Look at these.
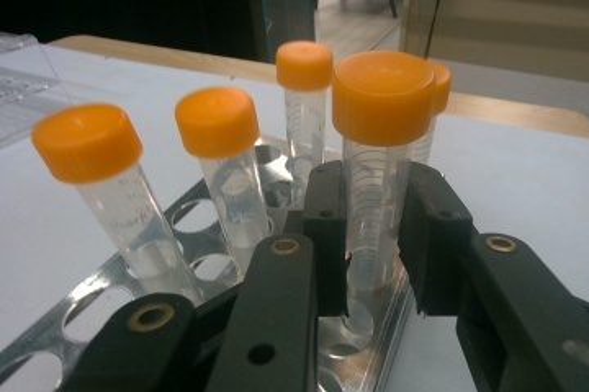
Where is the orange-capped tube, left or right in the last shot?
left
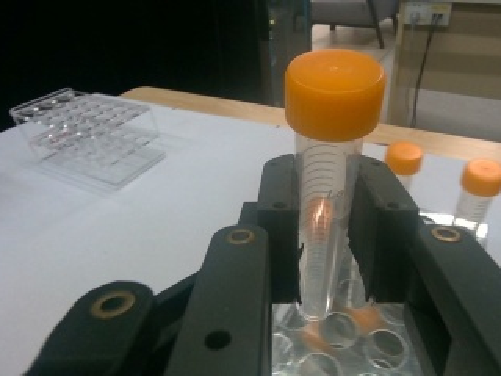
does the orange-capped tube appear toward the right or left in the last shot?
right
